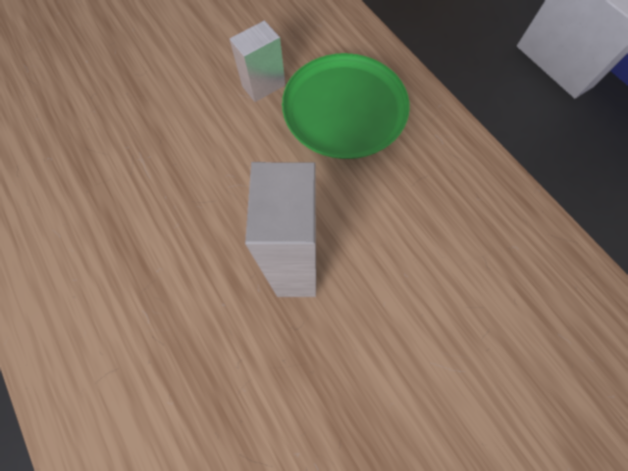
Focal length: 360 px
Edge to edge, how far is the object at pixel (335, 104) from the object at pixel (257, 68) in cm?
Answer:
~0.6 cm
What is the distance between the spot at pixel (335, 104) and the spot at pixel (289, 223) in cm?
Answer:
~27.2 cm
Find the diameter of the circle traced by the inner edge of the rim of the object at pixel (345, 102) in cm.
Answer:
~14.3 cm
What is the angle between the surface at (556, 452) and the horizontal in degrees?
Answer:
~0 deg
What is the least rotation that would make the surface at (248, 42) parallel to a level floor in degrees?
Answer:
~0 deg
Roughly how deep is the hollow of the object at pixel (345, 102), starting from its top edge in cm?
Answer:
~1.0 cm
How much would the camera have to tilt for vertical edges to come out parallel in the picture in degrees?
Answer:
~70 deg
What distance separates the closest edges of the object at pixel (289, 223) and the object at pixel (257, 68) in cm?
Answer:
~18.4 cm
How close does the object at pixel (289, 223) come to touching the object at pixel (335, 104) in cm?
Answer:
~10.1 cm
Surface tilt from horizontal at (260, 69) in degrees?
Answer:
~90 deg
